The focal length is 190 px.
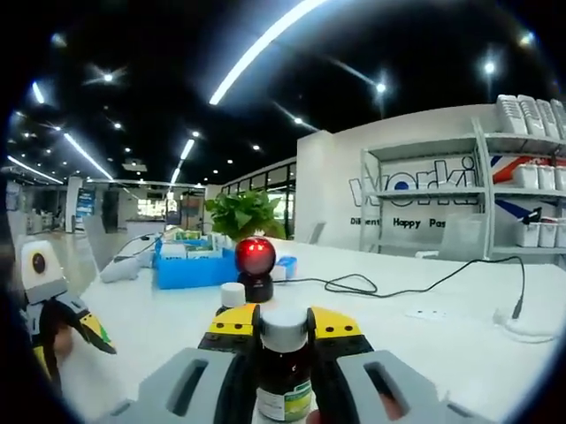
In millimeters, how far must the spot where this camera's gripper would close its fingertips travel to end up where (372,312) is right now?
263

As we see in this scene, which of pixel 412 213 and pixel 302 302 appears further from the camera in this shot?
pixel 412 213

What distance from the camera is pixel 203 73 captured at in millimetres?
1827

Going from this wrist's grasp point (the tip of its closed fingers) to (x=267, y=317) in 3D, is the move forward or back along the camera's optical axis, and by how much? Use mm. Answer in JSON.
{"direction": "back", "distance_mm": 34}

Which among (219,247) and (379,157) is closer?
(219,247)

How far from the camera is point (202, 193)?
6158mm

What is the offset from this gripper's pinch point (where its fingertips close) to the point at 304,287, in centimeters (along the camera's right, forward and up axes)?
(2.5, 33.4, -12.7)

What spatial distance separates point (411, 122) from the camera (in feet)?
6.616

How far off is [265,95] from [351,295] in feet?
10.161

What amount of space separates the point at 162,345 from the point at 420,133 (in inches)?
116.33

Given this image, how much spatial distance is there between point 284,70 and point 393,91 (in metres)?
1.584

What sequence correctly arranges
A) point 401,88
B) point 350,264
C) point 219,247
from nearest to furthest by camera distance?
point 219,247 → point 350,264 → point 401,88

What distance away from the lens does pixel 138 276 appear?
38.5cm

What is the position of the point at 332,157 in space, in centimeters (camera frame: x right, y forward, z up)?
(70.0, 301.2, 100.7)

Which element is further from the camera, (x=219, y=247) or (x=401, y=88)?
(x=401, y=88)

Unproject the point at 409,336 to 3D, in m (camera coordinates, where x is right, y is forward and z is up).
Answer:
(0.182, 0.199, -0.183)

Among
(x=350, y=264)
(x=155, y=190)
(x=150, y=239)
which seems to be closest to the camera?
(x=350, y=264)

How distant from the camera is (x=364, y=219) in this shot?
78.99 inches

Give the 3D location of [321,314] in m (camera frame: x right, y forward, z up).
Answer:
(0.017, 0.090, -0.053)

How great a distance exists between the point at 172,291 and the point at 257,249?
0.243m

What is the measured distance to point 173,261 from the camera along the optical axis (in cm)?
37.2

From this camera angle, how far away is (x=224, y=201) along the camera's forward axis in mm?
750

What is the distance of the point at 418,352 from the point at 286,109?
347.4cm

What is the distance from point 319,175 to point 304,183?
364 mm

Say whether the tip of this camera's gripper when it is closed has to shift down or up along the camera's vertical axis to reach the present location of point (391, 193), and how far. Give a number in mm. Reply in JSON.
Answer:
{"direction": "up", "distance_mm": 344}

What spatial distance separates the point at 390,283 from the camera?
1.471ft

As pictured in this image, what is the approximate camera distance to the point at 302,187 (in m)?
3.268
